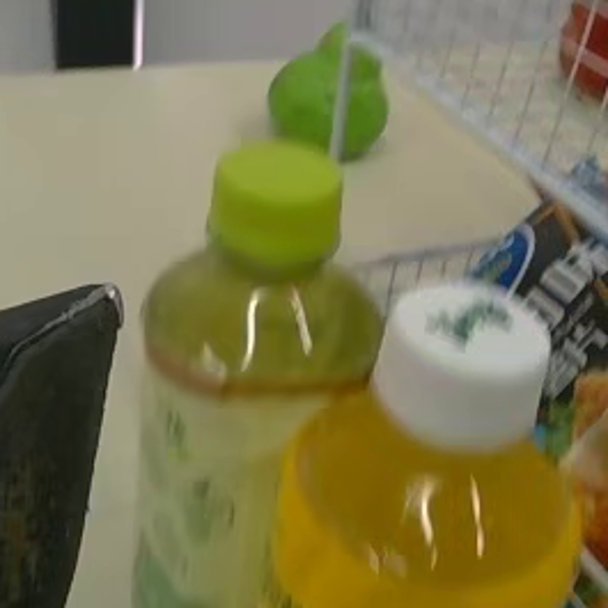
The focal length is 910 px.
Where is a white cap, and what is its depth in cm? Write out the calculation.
Position in the image: (466, 349)
Edge pixels: (380, 348), (542, 383)
Apparent span = √((542 − 380)² + (383 − 348)²) = 166 px
Actual span ≈ 3.0 cm
Depth = focal length × actual span ÷ apparent span = 910 × 3.0 ÷ 166 = 16.4 cm
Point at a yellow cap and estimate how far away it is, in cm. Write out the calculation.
Position in the image: (276, 189)
Edge pixels: (212, 200), (341, 208)
Apparent span = √((341 − 212)² + (208 − 200)²) = 129 px
Actual span ≈ 2.9 cm
Depth = focal length × actual span ÷ apparent span = 910 × 2.9 ÷ 129 = 20.5 cm
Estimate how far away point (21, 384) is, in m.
0.073
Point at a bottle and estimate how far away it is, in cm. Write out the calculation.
Position in the image: (425, 547)
Edge pixels: (278, 513), (574, 570)
Apparent span = √((574 − 278)² + (570 − 513)²) = 301 px
Actual span ≈ 5.7 cm
Depth = focal length × actual span ÷ apparent span = 910 × 5.7 ÷ 301 = 17.2 cm
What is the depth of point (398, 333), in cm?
16.5
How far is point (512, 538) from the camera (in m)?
0.162
